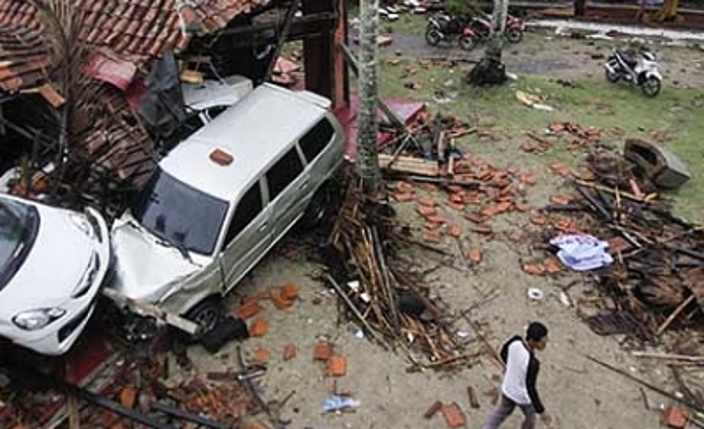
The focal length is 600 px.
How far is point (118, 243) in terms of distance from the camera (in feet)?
25.5

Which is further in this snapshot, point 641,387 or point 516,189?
point 516,189

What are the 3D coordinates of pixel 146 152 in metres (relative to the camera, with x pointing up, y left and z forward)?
(0.90, 2.90, 8.54)

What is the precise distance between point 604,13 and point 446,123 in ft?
38.3

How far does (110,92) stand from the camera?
8.73m

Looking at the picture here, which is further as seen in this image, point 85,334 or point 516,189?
point 516,189

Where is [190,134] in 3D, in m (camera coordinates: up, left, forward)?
(1.23, 2.45, 9.17)

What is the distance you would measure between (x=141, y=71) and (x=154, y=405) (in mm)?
4458

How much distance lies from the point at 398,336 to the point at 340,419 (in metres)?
1.43

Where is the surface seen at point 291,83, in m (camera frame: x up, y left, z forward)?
(3.31, 1.52, 14.98)

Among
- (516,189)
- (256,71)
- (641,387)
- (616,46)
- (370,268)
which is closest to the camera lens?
(641,387)

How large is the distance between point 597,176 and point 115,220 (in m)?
8.39

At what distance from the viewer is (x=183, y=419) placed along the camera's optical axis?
6775 millimetres

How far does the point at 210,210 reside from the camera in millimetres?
7719

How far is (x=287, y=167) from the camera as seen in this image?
28.5ft

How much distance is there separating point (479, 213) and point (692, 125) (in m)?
6.72

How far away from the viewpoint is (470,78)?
15.9m

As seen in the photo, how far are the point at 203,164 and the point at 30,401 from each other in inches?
134

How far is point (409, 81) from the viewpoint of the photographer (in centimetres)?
1610

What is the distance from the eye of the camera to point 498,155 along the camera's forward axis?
12.3 metres

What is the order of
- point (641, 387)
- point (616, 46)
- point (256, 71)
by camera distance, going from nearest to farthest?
point (641, 387) < point (256, 71) < point (616, 46)

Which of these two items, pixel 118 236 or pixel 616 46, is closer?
pixel 118 236

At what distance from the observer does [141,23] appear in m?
8.79
